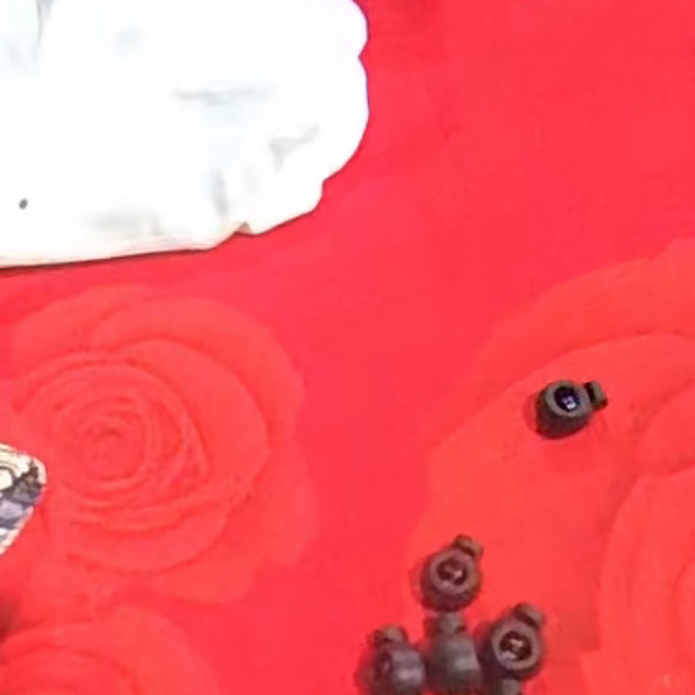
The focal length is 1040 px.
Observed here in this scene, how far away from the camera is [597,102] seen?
1.156ft

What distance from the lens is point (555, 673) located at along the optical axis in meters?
0.263

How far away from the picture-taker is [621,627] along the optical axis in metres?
0.266

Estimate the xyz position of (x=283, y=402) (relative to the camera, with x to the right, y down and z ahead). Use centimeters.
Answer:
(-1.9, 1.6, 30.6)

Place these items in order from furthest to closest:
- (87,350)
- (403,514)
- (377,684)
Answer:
1. (87,350)
2. (403,514)
3. (377,684)

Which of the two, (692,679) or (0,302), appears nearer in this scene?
(692,679)

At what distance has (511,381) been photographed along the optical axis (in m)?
0.305

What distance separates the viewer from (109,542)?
0.288 meters

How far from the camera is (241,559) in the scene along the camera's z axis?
0.931 ft

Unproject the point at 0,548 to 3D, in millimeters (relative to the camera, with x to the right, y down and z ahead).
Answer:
(-95, 55, 287)

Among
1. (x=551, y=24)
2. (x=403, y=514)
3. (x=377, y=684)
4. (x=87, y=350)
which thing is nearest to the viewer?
(x=377, y=684)

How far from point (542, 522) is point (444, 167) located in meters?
0.126

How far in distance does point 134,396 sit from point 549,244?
0.450 ft

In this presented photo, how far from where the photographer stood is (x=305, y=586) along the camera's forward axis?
0.278 meters

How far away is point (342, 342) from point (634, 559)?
10.4 cm

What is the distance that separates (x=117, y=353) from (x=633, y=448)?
0.155 meters

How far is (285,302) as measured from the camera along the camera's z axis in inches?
12.66

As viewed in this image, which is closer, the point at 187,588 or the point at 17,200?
the point at 187,588

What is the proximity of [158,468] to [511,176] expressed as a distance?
0.488ft

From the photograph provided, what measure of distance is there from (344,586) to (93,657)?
0.067 metres

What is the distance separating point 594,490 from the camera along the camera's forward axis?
0.284m

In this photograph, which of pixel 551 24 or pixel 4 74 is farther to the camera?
pixel 551 24

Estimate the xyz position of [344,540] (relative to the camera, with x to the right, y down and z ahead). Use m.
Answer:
(-0.001, 0.053, 0.284)
